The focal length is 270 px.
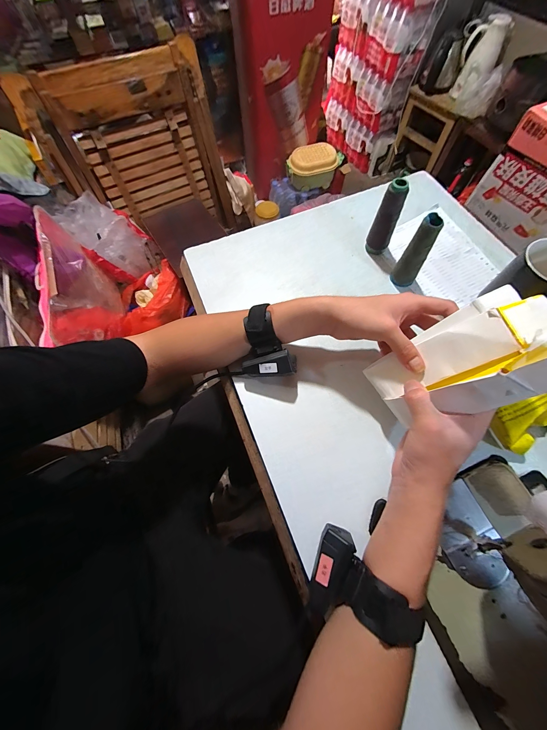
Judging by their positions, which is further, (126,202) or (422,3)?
(422,3)

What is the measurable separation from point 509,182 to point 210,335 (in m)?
0.873

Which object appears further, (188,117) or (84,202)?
(188,117)

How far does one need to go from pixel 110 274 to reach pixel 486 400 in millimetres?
1126

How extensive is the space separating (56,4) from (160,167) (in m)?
0.943

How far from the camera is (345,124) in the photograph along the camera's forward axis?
177.9 centimetres

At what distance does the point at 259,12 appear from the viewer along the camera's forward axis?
940 millimetres

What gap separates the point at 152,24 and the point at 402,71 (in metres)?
1.230

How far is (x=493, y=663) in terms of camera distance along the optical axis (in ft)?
0.831

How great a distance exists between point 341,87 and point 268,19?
1.020 meters

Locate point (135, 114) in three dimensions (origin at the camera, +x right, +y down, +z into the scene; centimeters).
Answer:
(-48.4, -87.7, 93.1)

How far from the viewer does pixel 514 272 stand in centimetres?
35.6

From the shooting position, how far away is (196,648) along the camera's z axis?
1.312ft

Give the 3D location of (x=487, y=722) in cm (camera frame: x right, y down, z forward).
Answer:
(19.2, 32.0, 23.8)

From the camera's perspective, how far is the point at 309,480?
32.2cm

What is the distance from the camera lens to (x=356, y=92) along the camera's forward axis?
63.62 inches

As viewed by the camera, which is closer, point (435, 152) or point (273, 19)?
point (273, 19)

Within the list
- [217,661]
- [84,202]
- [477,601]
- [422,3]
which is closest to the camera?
[477,601]

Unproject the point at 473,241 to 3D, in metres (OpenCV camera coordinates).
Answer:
(0.351, -0.217, 0.468)

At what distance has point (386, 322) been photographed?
0.282 metres

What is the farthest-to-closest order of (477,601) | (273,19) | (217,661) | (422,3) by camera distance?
(422,3) > (273,19) > (217,661) > (477,601)

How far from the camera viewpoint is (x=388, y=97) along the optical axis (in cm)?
148.9

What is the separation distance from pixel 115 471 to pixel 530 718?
612 mm
